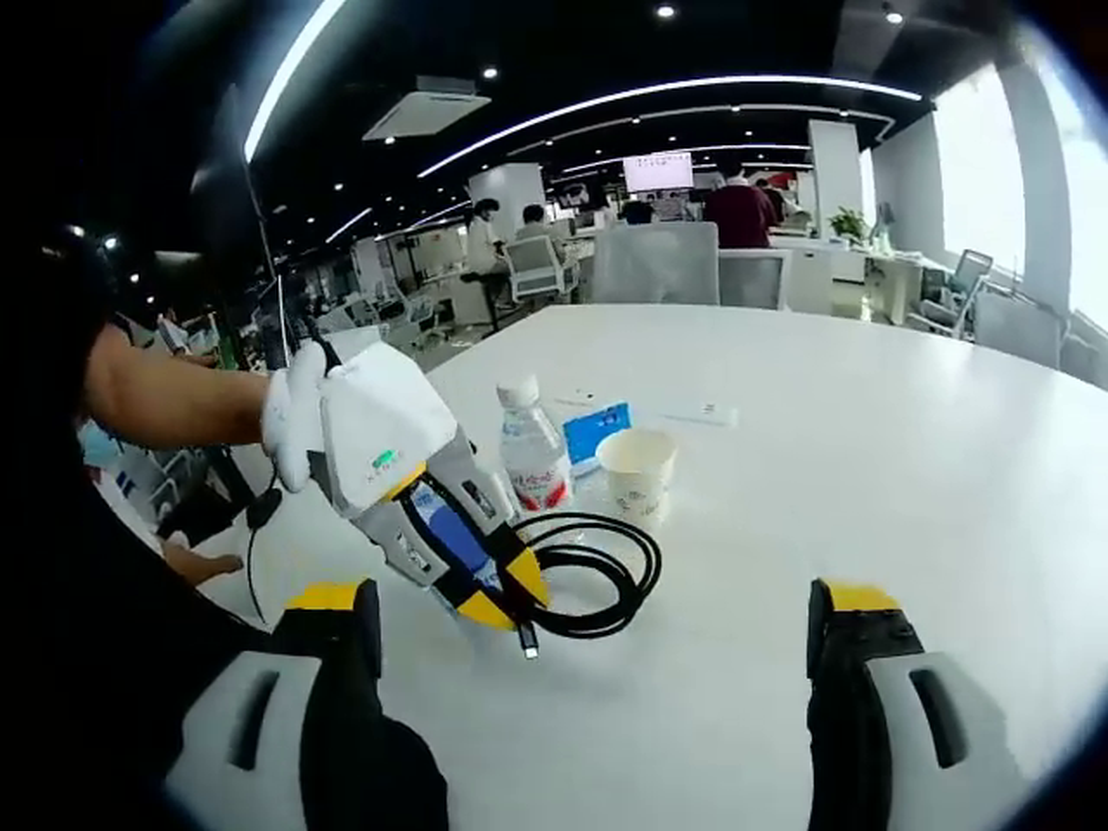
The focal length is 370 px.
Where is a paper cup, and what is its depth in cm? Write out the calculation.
Position in the image: (636, 457)
Opposite edges: (625, 520), (640, 428)
Span in the image = sqrt((640 - 625)^2 + (520 - 428)^2) = 93 px
Real span: about 9.4 cm
Distance = focal length * real span / span in the image = 370 * 9.4 / 93 = 37.4 cm
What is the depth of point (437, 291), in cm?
498.0
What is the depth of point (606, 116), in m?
3.86
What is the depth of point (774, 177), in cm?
450.5
